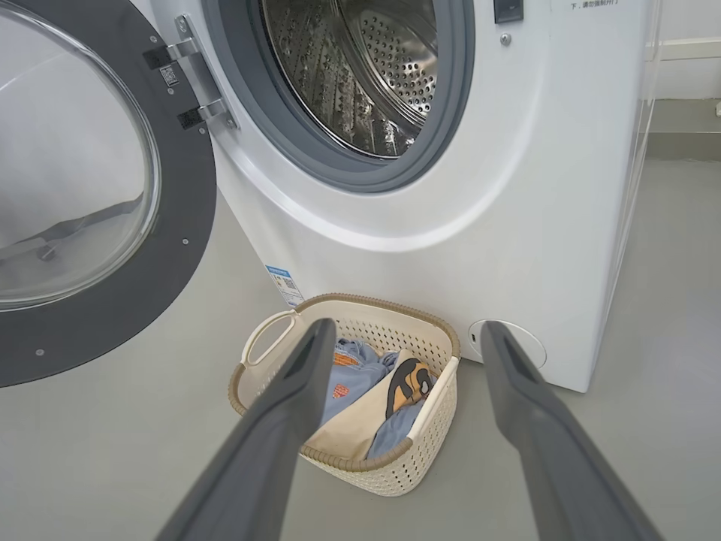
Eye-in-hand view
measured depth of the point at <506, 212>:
363 millimetres
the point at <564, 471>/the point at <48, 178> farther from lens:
the point at <48, 178>
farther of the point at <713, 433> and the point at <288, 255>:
the point at <288, 255>
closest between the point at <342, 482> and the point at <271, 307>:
the point at <342, 482>
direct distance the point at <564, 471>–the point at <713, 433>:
539 millimetres
